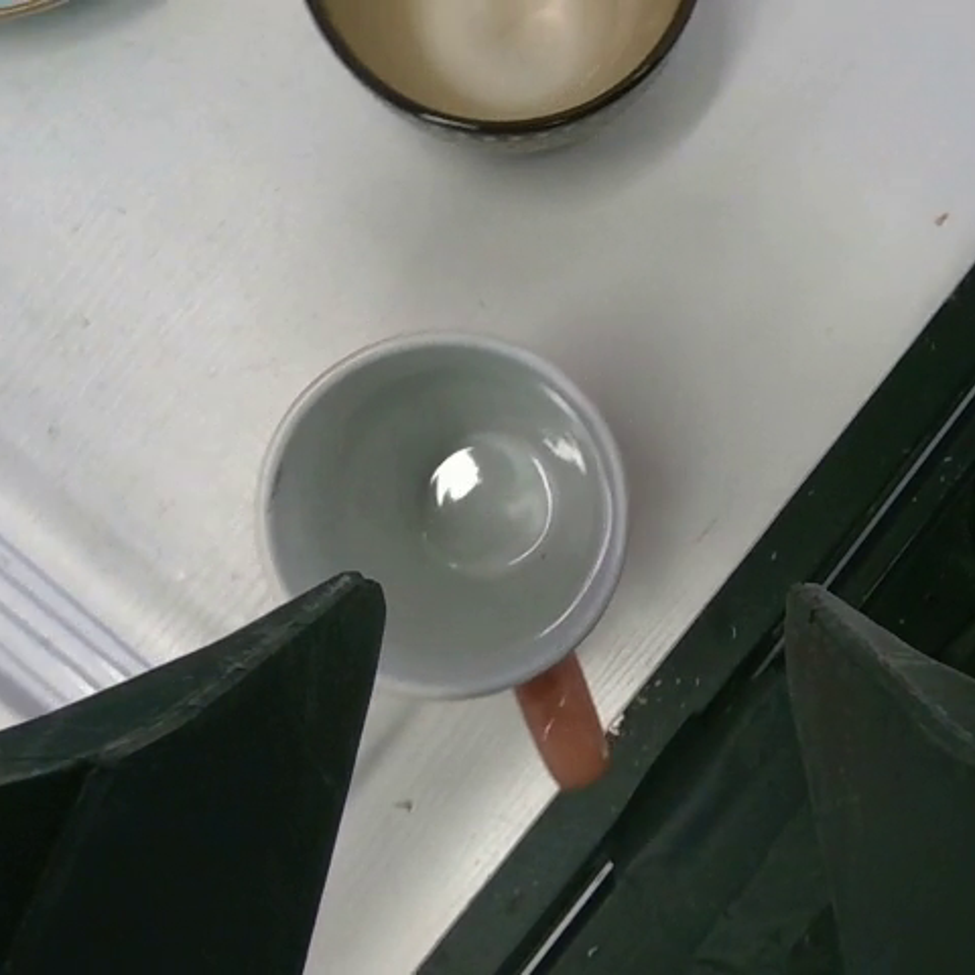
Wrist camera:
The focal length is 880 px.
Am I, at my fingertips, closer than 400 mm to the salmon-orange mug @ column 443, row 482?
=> yes
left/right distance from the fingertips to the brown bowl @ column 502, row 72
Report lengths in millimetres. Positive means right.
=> -31
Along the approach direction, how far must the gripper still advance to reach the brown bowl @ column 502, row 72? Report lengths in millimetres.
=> 201
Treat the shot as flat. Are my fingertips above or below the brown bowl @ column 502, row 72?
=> below
